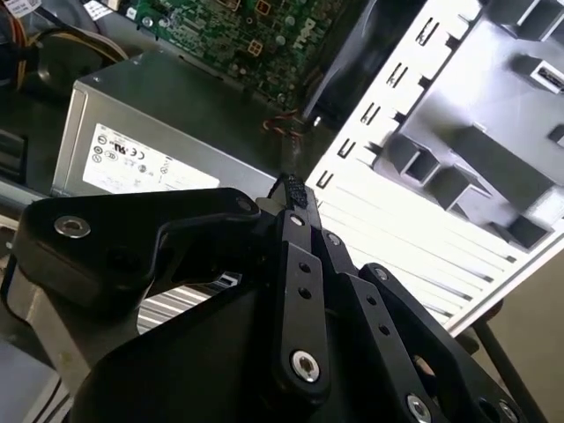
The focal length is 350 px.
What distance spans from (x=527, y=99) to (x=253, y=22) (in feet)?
0.895

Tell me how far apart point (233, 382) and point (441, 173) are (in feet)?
1.233

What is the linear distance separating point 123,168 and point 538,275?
1845 mm

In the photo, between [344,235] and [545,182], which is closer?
[545,182]

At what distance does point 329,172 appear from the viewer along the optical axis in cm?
20.0

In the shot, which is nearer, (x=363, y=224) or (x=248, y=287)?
(x=248, y=287)

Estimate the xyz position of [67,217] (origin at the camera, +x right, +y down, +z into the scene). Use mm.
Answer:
(-45, 1, 72)

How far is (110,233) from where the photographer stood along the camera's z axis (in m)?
0.074

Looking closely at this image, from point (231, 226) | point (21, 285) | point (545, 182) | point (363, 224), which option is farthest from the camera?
point (363, 224)

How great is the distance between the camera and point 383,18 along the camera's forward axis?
17.3 centimetres

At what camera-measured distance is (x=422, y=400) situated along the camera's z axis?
6.6cm

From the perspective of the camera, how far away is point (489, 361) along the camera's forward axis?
1.818 meters

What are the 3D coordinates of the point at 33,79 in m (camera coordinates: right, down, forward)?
(-0.236, -0.125, 0.328)

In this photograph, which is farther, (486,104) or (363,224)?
(363,224)

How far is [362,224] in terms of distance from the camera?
1.391ft

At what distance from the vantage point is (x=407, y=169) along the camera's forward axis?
1.182 feet

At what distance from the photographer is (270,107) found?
339 millimetres

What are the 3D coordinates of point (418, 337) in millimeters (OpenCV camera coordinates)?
(38, 35, 96)

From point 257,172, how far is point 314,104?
0.053 metres

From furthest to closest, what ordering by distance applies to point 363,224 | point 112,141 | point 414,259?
1. point 414,259
2. point 363,224
3. point 112,141

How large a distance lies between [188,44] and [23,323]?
11.58 inches

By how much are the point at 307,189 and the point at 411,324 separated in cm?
7.4

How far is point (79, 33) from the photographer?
1.002 ft
